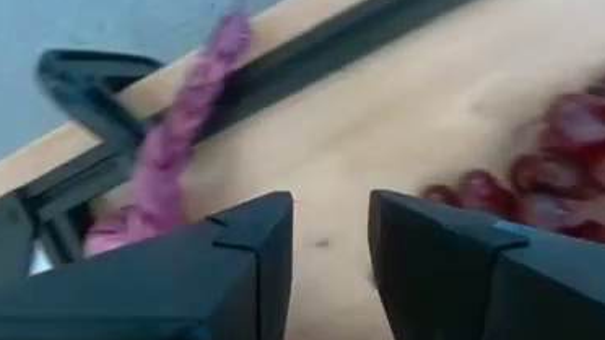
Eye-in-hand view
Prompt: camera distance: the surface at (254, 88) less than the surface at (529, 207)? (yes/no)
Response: no

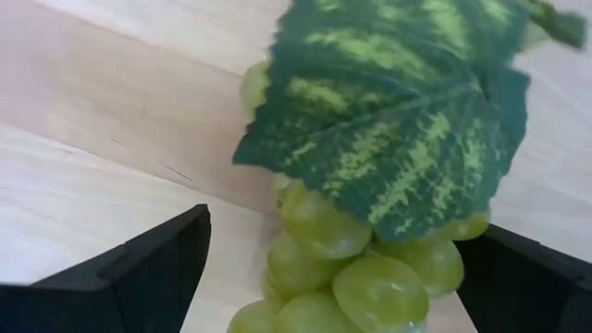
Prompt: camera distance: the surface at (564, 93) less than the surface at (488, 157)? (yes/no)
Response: no

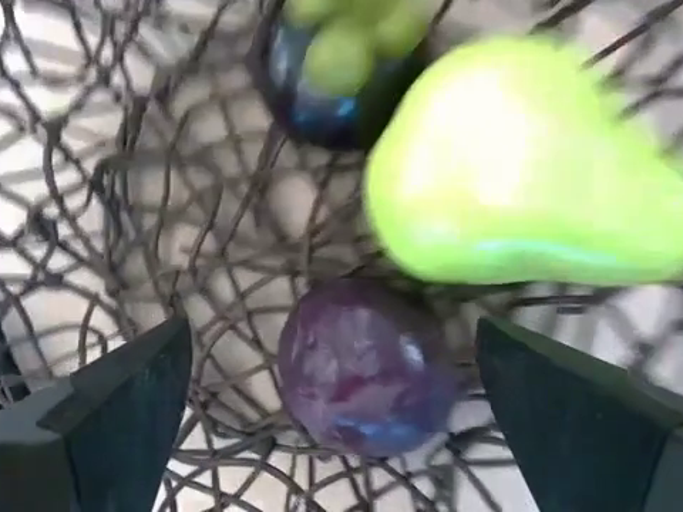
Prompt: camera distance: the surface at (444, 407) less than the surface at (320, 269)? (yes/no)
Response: yes

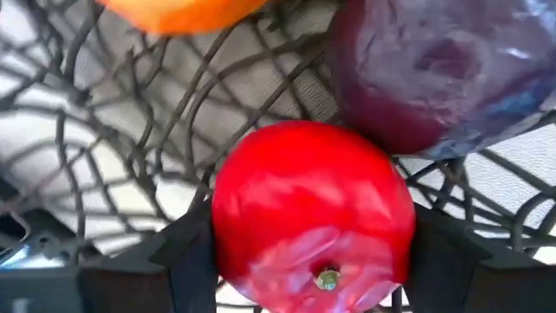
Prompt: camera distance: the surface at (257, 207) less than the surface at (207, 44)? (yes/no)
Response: yes

